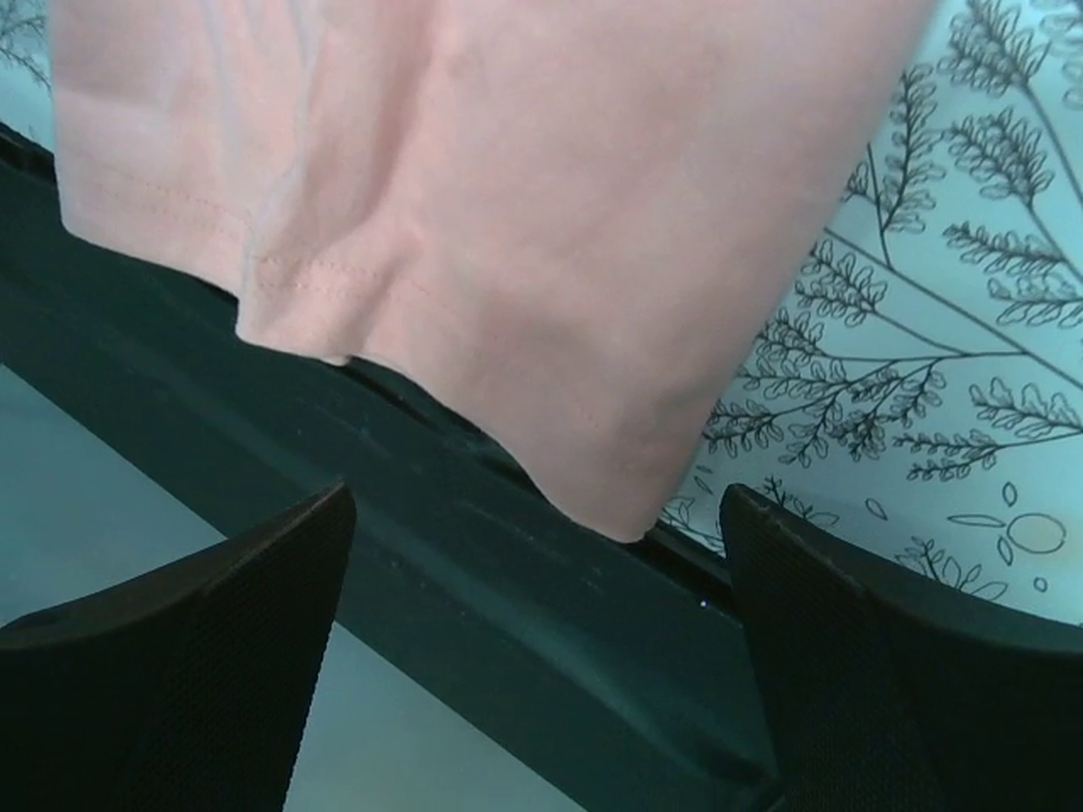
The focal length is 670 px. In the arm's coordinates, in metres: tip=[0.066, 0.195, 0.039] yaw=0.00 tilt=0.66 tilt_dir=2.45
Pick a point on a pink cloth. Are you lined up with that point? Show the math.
Pink cloth: at (547, 207)
Where the gripper would land if it went straight down: (569, 467)
Error right in the picture ≈ -0.012 m
Error up in the picture ≈ 0.059 m
Picture right, in the arm's axes = (cos(yaw), sin(yaw)) = (cos(0.00), sin(0.00)) = (1.000, 0.000)
Picture up, in the arm's axes = (-sin(yaw), cos(yaw)) = (0.000, 1.000)
Move = error right × picture right + error up × picture up = -0.012 × (1.000, 0.000) + 0.059 × (0.000, 1.000) = (-0.012, 0.059) m
New position = tip + move = (0.066, 0.195) + (-0.012, 0.059) = (0.054, 0.254) m
Distance to move = √((-0.012)² + 0.059²) = 0.060 m
Lined up (within 0.02 m)? 0.060 ≥ 0.02, so no
